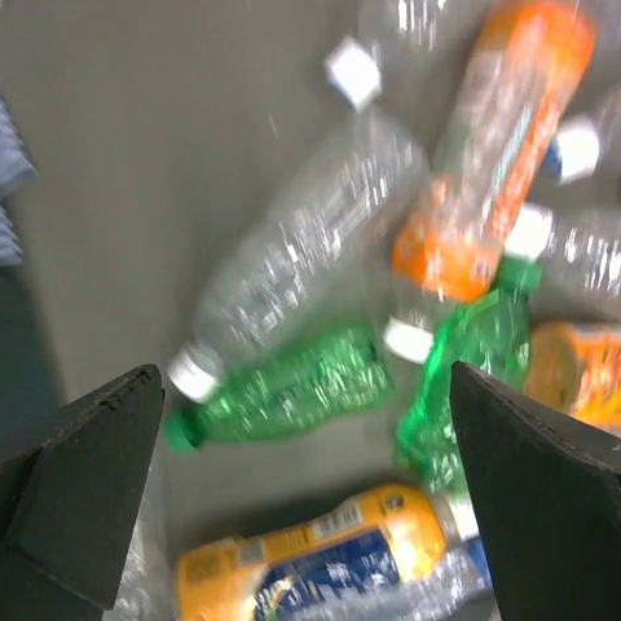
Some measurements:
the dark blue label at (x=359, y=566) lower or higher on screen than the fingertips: lower
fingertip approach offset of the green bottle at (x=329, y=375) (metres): 0.091
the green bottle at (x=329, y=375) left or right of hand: right
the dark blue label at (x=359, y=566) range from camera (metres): 0.329
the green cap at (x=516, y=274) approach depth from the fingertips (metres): 0.138
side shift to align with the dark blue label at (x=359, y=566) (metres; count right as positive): 0.037
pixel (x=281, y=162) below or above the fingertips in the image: above
